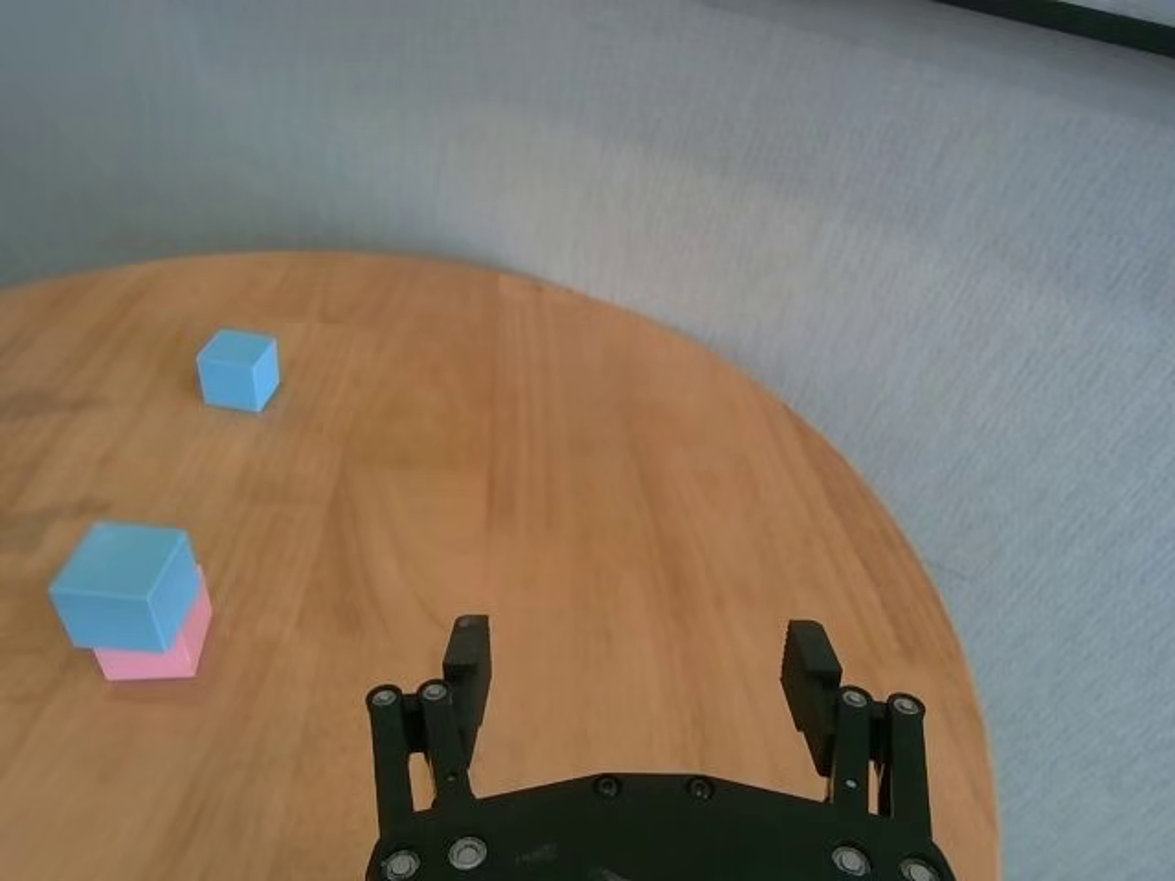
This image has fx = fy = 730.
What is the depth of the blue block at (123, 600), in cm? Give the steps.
Physical size ~ 4.1 cm
Endpoints: (121, 649), (128, 524)
Apparent size = sqrt((128 - 121)**2 + (649 - 524)**2) = 125 px
Depth = focal length * physical size / apparent size = 730 * 4.1 / 125 = 23.9 cm
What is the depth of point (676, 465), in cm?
41.9
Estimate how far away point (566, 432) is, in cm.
42.5
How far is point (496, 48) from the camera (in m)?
0.495
